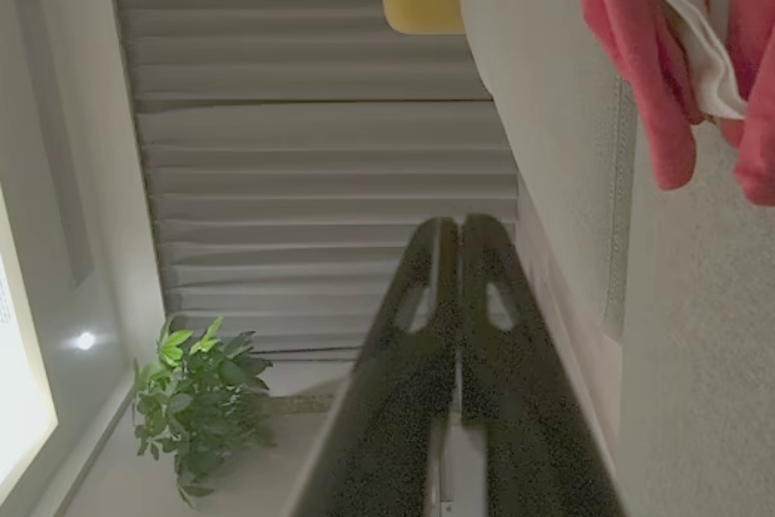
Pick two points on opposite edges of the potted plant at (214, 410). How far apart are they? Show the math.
True span ≈ 59.4 cm
Edge pixels: (138, 412), (262, 410)
Span in the image = sqrt((262 - 138)^2 + (412 - 410)^2) = 124 px
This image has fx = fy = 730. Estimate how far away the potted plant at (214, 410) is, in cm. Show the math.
Distance from the camera = focal length * true span / span in the image = 730 * 59.4 / 124 = 349.7 cm
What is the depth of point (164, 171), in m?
4.067
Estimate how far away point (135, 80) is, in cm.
391.2
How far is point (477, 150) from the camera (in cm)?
410.0
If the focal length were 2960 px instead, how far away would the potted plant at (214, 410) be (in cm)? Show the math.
Distance from the camera = focal length * true span / span in the image = 2960 * 59.4 / 124 = 1417.9 cm
